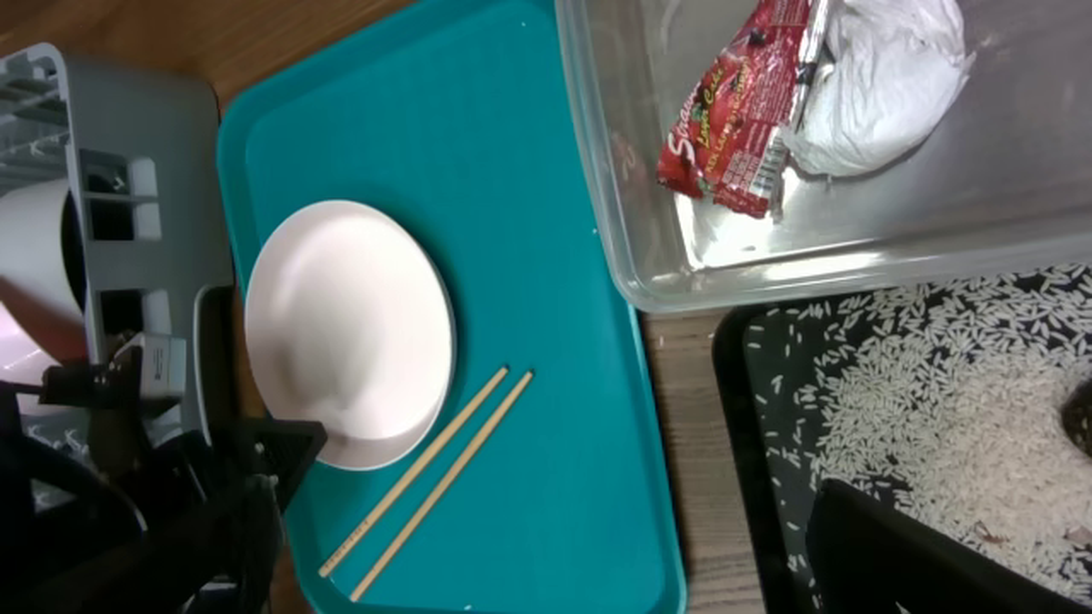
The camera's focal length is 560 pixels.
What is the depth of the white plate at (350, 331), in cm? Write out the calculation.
Real size ≈ 19.0 cm
Edges: (348, 202), (348, 468)
Apparent size = 468 - 202 = 266 px
Depth = focal length * real size / apparent size = 560 * 19.0 / 266 = 40.0 cm
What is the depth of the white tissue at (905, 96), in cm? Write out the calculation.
Real size ≈ 4.6 cm
Edges: (834, 69), (946, 112)
Apparent size = sqrt((946 - 834)^2 + (112 - 69)^2) = 120 px
Depth = focal length * real size / apparent size = 560 * 4.6 / 120 = 21.5 cm
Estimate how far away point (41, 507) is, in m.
0.248
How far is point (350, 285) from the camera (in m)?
0.401
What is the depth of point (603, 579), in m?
0.338
